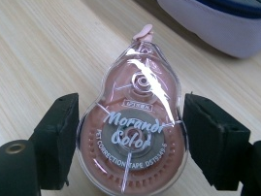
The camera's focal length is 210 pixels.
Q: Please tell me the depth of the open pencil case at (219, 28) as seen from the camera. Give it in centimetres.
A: 14.7 cm
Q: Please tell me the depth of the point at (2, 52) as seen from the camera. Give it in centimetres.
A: 15.0 cm
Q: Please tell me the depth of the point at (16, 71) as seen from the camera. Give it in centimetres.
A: 14.5 cm
